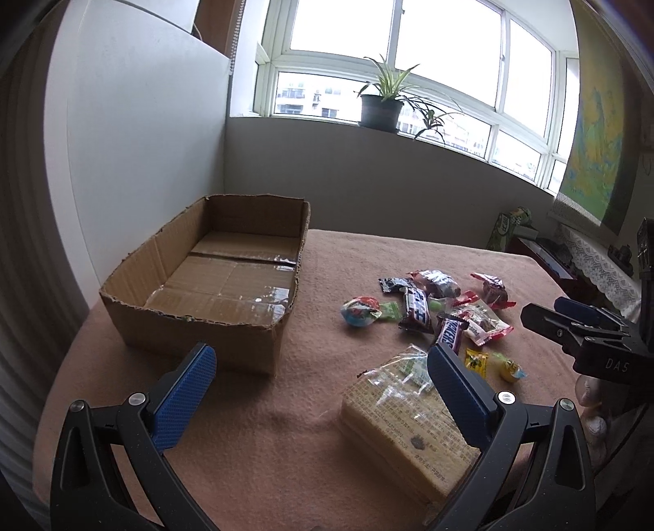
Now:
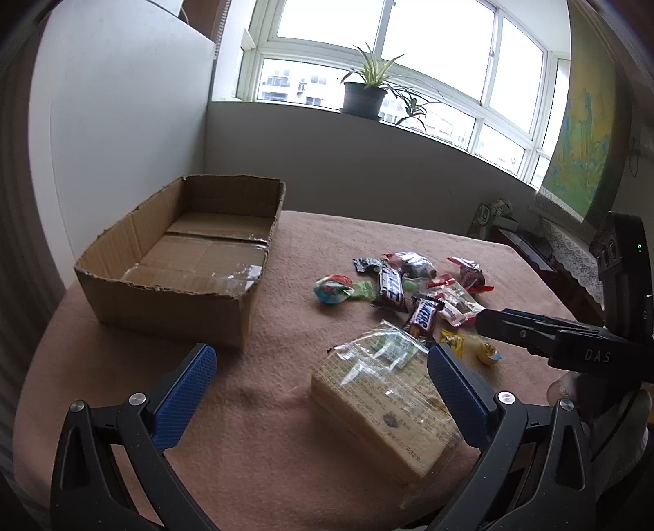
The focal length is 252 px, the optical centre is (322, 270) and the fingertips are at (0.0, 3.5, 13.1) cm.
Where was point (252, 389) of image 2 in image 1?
[283, 414]
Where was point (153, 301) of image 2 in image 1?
[183, 329]
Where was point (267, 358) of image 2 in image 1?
[297, 382]
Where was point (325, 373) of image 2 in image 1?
[356, 399]
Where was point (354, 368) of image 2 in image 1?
[384, 393]
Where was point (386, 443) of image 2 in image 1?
[413, 464]
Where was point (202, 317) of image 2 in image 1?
[234, 346]
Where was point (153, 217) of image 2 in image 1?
[177, 239]
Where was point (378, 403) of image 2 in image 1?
[407, 427]
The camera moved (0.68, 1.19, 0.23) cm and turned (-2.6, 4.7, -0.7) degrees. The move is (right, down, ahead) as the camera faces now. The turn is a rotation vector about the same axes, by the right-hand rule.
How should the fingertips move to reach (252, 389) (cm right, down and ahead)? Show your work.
In image 1: (283, 414)
Lens distortion: too large to triangulate
Estimated depth ~ 15.9 cm
Right of the camera ~ -4.9 cm
Down from the camera ~ 8.4 cm
From the fingertips = (right, down, depth) - fingertips = (-4.9, 8.4, 15.9) - (0.0, 3.5, 13.1) = (-4.9, 4.9, 2.8) cm
If I closed now, would that point be between the fingertips? no
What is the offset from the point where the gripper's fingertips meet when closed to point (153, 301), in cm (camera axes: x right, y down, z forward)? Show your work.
In image 1: (183, 329)
Lens distortion: too large to triangulate
Estimated depth ~ 13.8 cm
Right of the camera ~ -11.1 cm
Down from the camera ~ 2.0 cm
From the fingertips = (right, down, depth) - fingertips = (-11.1, 2.0, 13.8) - (0.0, 3.5, 13.1) = (-11.1, -1.5, 0.7) cm
If I closed now, would that point be between the fingertips? no
